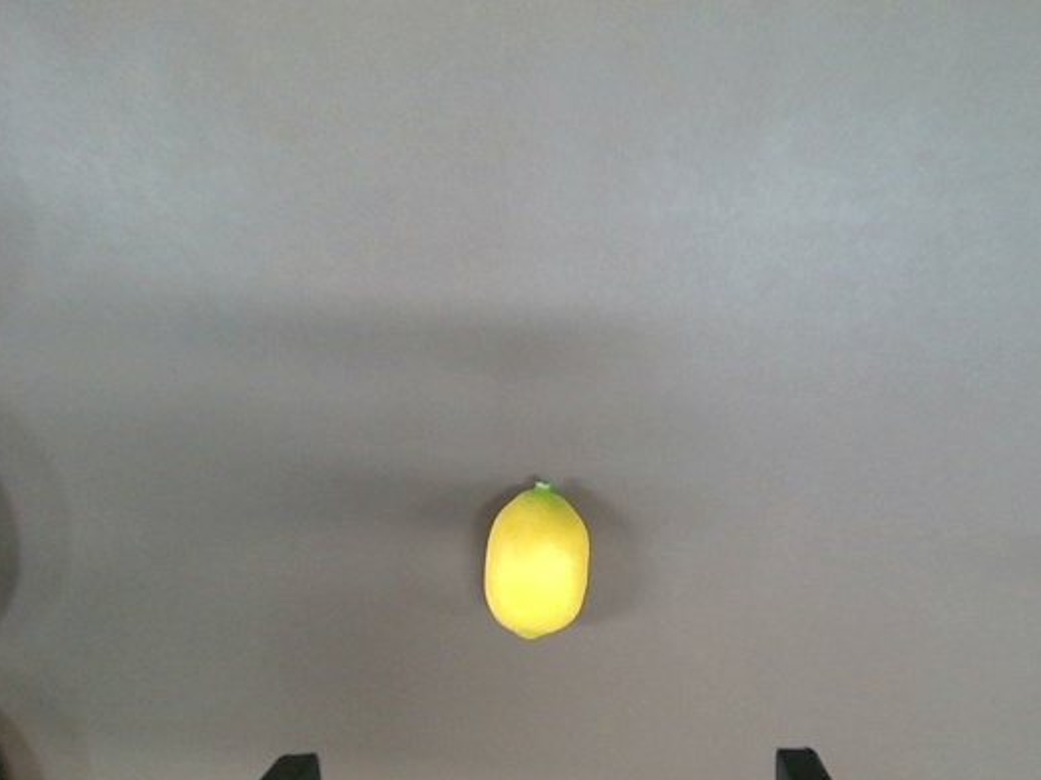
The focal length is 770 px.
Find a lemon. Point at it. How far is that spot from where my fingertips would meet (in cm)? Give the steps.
Where the fingertips would meet: pixel (551, 761), depth ~ 16.4 cm
Lemon: pixel (538, 546), depth ~ 42.3 cm
Forward = object depth - fingertip depth = 42.3 - 16.4 = 25.9 cm
Right of the fingertips ~ -2.4 cm
Down from the fingertips ~ -2.4 cm
Straight-line distance = sqrt(forward**2 + right**2 + down**2) = sqrt(25.9**2 + (-2.4)**2 + (-2.4)**2) = 26.1 cm
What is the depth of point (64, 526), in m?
0.509
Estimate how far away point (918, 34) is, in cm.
39.9
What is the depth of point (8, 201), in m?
0.456
